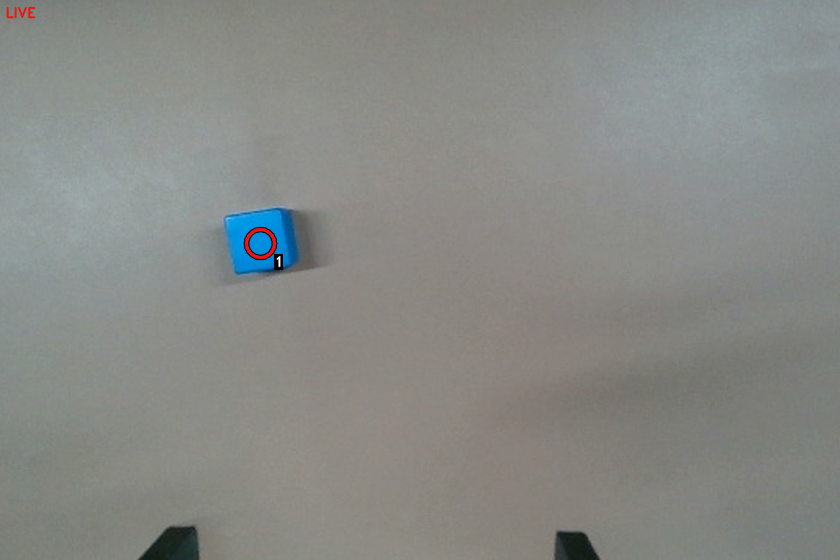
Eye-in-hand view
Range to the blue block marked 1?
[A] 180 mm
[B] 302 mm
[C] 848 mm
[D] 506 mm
D
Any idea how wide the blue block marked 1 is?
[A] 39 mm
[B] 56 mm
B
